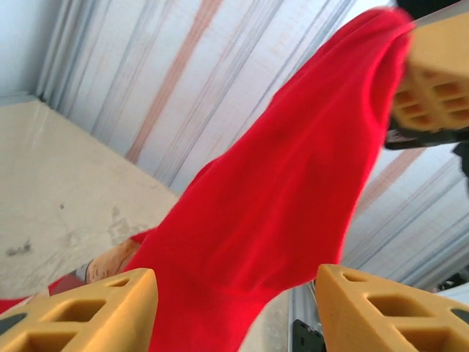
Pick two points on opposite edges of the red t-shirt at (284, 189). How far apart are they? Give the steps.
Real span ≈ 6.4 cm
Opposite edges: (238, 140), (341, 250)
Apparent span = √((341 − 238)² + (250 − 140)²) = 151 px
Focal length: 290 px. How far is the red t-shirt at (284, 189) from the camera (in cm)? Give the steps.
Depth = focal length × real span ÷ apparent span = 290 × 6.4 ÷ 151 = 12.3 cm
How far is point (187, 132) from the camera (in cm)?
68.7
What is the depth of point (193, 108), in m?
0.663
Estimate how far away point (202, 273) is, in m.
0.133
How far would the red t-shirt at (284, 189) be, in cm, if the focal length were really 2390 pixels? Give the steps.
Depth = focal length × real span ÷ apparent span = 2390 × 6.4 ÷ 151 = 101.3 cm
